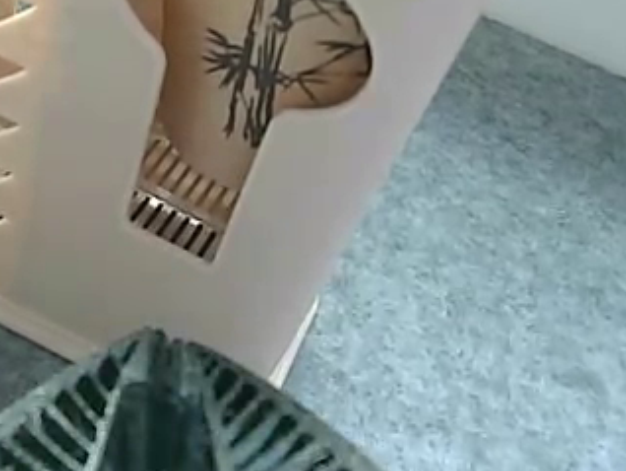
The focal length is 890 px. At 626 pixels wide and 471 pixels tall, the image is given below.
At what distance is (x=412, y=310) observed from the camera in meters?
0.289

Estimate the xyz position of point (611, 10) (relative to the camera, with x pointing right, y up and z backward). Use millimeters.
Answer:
(141, 107, -435)

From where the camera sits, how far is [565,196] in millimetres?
361

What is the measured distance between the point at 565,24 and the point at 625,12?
0.087 ft

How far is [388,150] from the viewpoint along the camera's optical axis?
0.555ft

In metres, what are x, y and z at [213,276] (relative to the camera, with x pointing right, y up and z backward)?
(-0.022, -0.009, -0.198)

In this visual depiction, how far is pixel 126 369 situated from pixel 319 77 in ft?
0.221

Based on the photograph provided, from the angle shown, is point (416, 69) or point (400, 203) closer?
point (416, 69)

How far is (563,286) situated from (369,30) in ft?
0.653

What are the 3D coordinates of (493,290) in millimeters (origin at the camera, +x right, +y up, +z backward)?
(60, -18, -309)

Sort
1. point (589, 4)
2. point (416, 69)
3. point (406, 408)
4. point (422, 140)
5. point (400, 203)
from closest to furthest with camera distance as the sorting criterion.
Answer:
point (416, 69), point (406, 408), point (400, 203), point (422, 140), point (589, 4)

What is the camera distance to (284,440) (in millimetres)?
109

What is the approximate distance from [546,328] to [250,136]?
0.165 metres

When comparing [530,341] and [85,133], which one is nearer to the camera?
[85,133]

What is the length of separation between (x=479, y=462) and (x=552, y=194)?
137mm

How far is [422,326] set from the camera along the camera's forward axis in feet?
0.936

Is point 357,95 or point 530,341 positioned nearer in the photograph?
point 357,95

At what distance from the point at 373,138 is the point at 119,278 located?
79 mm

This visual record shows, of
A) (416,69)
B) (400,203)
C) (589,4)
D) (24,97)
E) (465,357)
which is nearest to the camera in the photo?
(416,69)

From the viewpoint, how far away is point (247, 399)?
11.9 cm

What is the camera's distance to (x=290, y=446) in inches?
4.24

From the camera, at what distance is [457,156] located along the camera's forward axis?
13.99 inches

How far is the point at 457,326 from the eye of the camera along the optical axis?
0.292m
